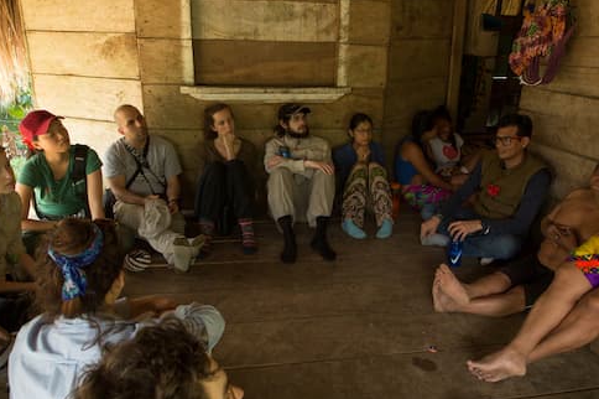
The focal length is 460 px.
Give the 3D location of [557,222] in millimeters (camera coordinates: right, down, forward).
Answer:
(1492, 132, 2600)

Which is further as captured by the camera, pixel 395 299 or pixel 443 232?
pixel 443 232

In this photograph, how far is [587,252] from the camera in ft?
6.62

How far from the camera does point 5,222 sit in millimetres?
2366

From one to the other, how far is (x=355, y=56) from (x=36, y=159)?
2490mm

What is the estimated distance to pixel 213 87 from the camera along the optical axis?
3778 millimetres

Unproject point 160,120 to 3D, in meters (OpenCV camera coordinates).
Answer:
(-1.12, -0.64, 3.83)

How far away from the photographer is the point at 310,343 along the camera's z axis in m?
2.36

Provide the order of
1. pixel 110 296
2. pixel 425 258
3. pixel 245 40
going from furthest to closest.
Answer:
pixel 245 40 → pixel 425 258 → pixel 110 296

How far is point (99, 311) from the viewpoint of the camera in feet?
4.54

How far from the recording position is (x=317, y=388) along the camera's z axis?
6.76 ft

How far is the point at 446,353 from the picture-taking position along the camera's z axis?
226 centimetres

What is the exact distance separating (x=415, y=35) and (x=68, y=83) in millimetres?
2981

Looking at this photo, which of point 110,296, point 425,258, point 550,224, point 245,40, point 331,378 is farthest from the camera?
point 245,40

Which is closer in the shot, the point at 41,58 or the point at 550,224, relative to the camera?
the point at 550,224

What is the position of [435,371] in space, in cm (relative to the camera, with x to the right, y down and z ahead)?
(64, 80, 215)

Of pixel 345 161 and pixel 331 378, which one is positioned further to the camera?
pixel 345 161

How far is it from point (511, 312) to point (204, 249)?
2022 millimetres

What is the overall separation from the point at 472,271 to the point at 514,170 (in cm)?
72

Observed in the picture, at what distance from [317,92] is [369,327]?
213 cm

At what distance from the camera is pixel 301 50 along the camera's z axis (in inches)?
153

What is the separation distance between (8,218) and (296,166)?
1.87 m

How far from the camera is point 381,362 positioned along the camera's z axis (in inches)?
87.1
